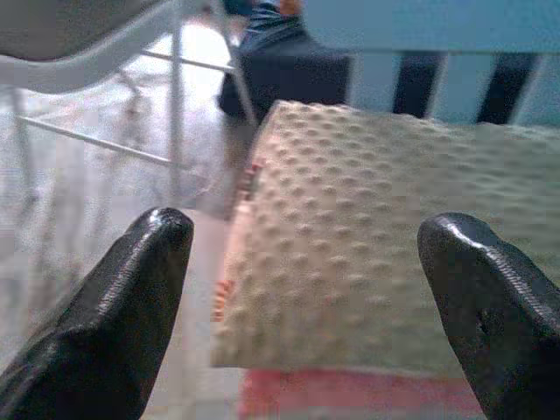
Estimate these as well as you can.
> Camera-wise, the spot at pixel (445, 227) or the spot at pixel (65, 165), which is closer? Use a full sentence.
Of the spot at pixel (65, 165) and the spot at pixel (445, 227), the one nearer the lens is the spot at pixel (445, 227).
> Camera-wise, the spot at pixel (238, 101) or the spot at pixel (99, 53), which is closer? Use a full sentence.
Of the spot at pixel (99, 53) and the spot at pixel (238, 101), the one nearer the lens is the spot at pixel (99, 53).
> Camera-wise, the spot at pixel (209, 381) or the spot at pixel (343, 228), which is closer? Use a full sentence.
Of the spot at pixel (343, 228) and the spot at pixel (209, 381), the one nearer the lens is the spot at pixel (343, 228).
> Give me the range from the camera to the spot at pixel (360, 257). Use a full sentence.
The spot at pixel (360, 257) sits 9.8 inches from the camera.
> how far is it the spot at pixel (209, 381) to the spot at pixel (99, 53)
Use a full sentence.
The distance of the spot at pixel (209, 381) from the spot at pixel (99, 53) is about 20.6 inches.
> Could you tell me how far apart the spot at pixel (445, 227) and the spot at pixel (65, 165) really are? Use a full sentence.
The 3D distance between the spot at pixel (445, 227) and the spot at pixel (65, 165) comes to 39.5 inches.
> Distance of the spot at pixel (343, 228) relative to the spot at pixel (238, 101)? Use a full sentence.
As the crow flies, the spot at pixel (238, 101) to the spot at pixel (343, 228) is 27.4 inches.
